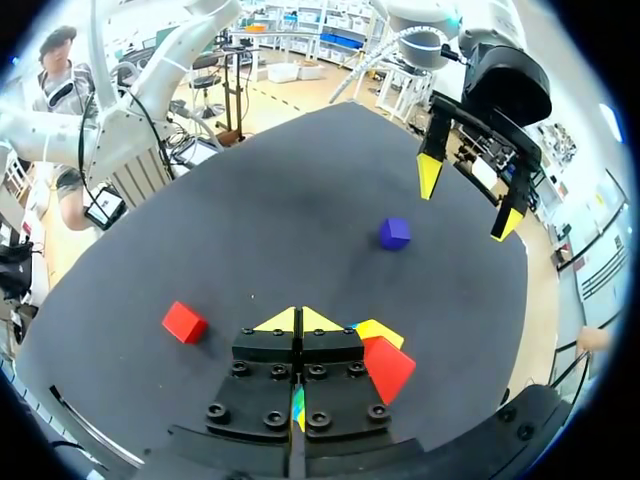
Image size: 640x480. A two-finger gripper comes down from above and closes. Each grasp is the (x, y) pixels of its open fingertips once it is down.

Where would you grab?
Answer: [[168, 305], [210, 346]]

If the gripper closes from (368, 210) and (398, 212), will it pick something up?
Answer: No

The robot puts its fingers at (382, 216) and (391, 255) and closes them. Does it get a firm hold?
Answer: Yes

